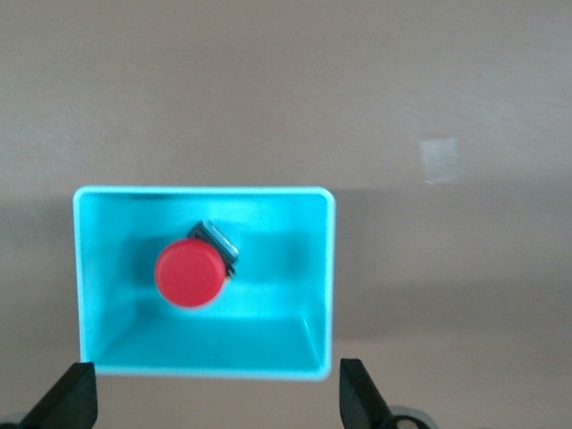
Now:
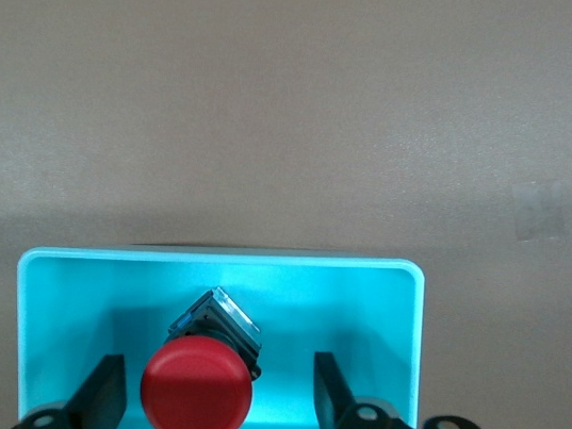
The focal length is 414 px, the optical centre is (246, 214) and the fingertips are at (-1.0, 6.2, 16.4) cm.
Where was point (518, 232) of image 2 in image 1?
[423, 176]
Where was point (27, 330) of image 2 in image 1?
[80, 239]
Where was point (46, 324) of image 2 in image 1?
[91, 238]
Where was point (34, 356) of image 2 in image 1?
[86, 253]
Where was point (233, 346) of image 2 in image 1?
[215, 250]
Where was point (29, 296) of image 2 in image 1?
[81, 219]
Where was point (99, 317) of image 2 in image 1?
[124, 241]
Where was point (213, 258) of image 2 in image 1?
[198, 188]
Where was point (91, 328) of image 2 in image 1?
[119, 247]
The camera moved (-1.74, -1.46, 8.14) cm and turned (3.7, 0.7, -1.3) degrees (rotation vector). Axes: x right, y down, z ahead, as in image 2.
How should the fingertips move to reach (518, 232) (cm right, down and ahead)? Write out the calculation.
Match in image 1: (423, 176)
Lens distortion: small
Without the rotation = (423, 176) rotated by (-3.7, -0.7, 1.3) degrees = (417, 207)
Parallax in x = 417 - 518 = -101 px
Pixels from centre = 417 - 246 = 171 px
Depth = (focal length * move right - pixels from centre * move ahead) / parallax = (414 * (-1.74) - 171 * 8.14) / (-101) = (-720.36 - 1391.94) / (-101) = -2112.3 / (-101) = 20.9 cm
Right of the camera ≈ 13.9 cm
Down from the camera ≈ 0.9 cm
From the fingertips = (right, down, depth) - fingertips = (13.9, 0.9, 20.9) - (-1.0, 6.2, 16.4) = (14.9, -5.3, 4.5) cm
Would closing now pinch that exact spot? no
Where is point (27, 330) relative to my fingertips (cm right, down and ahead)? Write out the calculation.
Match in image 1: (80, 239)
Lens distortion: small
Without the rotation = (80, 239) rotated by (-3.7, -0.7, 1.3) degrees = (72, 262)
Parallax in y = 262 - 330 = -68 px
Pixels from centre = 262 - 214 = 48 px
Depth = (focal length * move down - pixels from centre * move ahead) / parallax = (414 * (-1.46) - 48 * 8.14) / (-68) = (-604.44 - 390.72) / (-68) = -995.16 / (-68) = 14.6 cm
Right of the camera = (x - centre x) * depth / focal length = (27 - 246) * 14.6 / 414 = -7.7 cm
Down from the camera = (y - centre y) * depth / focal length = (330 - 214) * 14.6 / 414 = 4.1 cm
From the fingertips = (right, down, depth) - fingertips = (-7.7, 4.1, 14.6) - (-1.0, 6.2, 16.4) = (-6.7, -2.1, -1.8) cm
Would closing now pinch that exact spot? no
